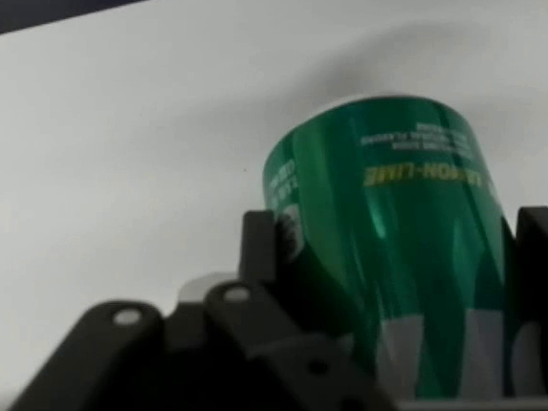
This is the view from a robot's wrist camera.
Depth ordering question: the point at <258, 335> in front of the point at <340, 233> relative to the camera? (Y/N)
Y

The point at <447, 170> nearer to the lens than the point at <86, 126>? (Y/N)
Y

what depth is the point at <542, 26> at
0.249 m

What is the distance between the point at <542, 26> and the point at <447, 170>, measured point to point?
0.128 m

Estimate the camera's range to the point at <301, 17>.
0.234 m

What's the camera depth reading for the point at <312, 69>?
0.252 m

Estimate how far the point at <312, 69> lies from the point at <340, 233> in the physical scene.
0.120 m

